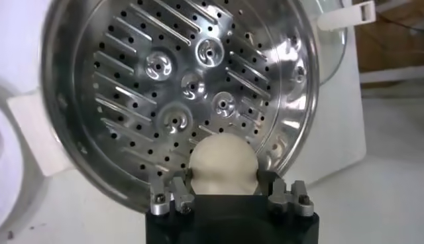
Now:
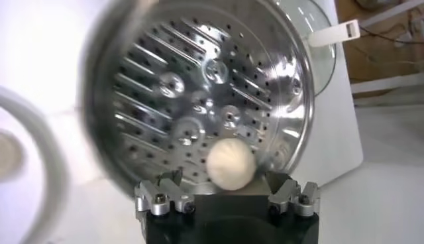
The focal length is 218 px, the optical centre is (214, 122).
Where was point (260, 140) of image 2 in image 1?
[256, 131]
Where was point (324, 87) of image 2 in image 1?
[331, 75]
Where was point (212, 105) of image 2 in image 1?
[205, 90]
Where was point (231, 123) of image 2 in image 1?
[225, 112]
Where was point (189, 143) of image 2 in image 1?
[176, 132]
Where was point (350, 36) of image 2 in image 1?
[363, 20]
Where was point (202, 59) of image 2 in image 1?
[194, 38]
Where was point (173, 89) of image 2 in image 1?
[160, 70]
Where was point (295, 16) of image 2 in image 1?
out of view
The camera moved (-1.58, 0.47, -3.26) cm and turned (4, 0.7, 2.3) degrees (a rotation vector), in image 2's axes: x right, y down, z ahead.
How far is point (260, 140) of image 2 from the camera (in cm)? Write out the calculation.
In image 1: (256, 131)
Lens distortion: small
Without the rotation = (256, 131) rotated by (-4, -0.7, -2.3) degrees = (254, 145)
Disparity in x = 254 − 260 = -6 px, too small to triangulate
Depth by eye ≈ 37.2 cm
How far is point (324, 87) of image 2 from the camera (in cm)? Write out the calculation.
In image 1: (331, 75)
Lens distortion: small
Without the rotation = (331, 75) rotated by (-4, -0.7, -2.3) degrees = (324, 86)
Disparity in y = 86 − 87 = -1 px, too small to triangulate
Depth by eye ≈ 62.8 cm
